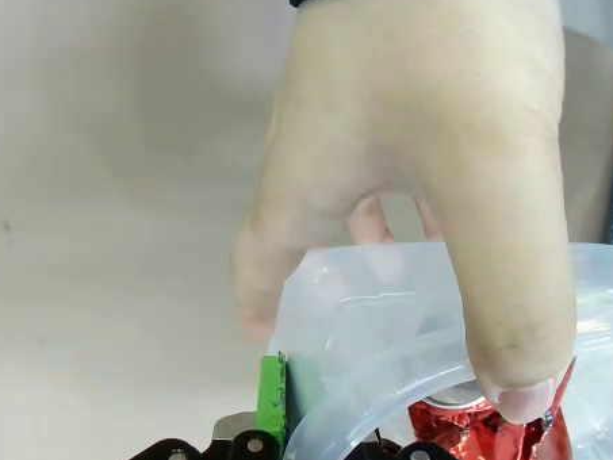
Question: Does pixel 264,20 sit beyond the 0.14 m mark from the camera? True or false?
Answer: true

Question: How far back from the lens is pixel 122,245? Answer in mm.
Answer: Maybe 311 mm.

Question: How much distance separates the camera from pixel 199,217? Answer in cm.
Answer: Close to 32.4 cm.

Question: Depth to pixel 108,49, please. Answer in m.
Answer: Estimated at 0.265 m.

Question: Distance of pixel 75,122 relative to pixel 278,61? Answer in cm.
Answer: My estimate is 13.3 cm.

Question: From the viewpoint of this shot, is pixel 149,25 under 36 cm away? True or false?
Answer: true

